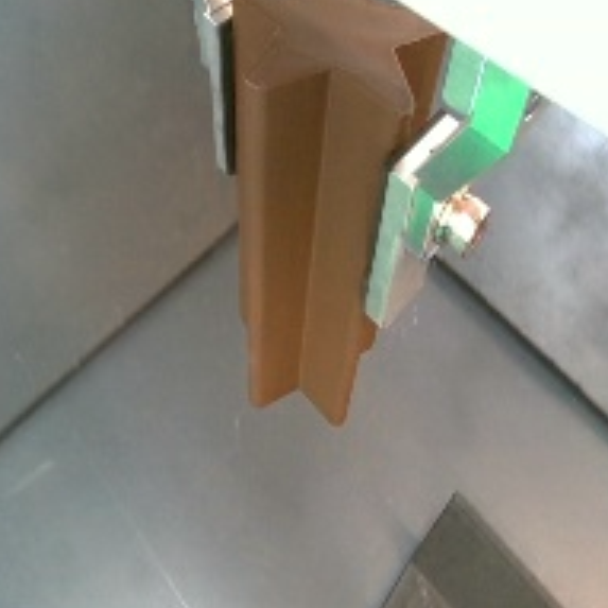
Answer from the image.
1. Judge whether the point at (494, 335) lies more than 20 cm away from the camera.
Yes
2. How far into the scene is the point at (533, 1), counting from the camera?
6.7 cm
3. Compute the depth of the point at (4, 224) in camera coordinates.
27.9 cm
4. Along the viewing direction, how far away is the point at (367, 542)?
29.0 cm
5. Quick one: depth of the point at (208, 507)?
28.9 cm
